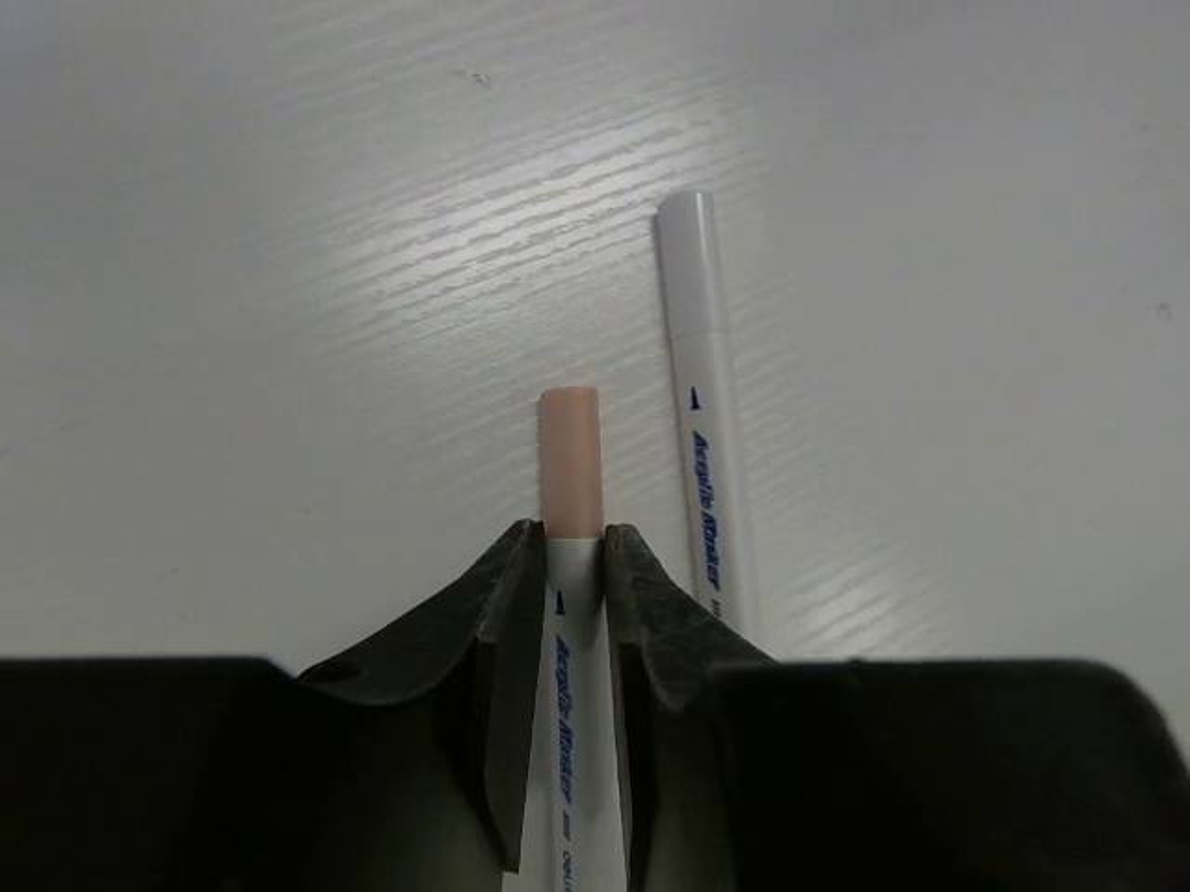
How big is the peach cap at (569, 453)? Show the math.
True size ≈ 3.0 cm
Endpoints: (567, 387), (573, 537)
Size in pixels = √((573 - 567)² + (537 - 387)²) = 150 px
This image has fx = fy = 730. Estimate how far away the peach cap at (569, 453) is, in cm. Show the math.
Depth = focal length · true size / size in pixels = 730 · 3.0 / 150 = 14.6 cm
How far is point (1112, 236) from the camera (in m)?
0.176
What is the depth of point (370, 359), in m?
0.143
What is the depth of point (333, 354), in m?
0.141
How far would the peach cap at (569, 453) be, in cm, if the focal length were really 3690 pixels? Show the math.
Depth = focal length · true size / size in pixels = 3690 · 3.0 / 150 = 73.8 cm
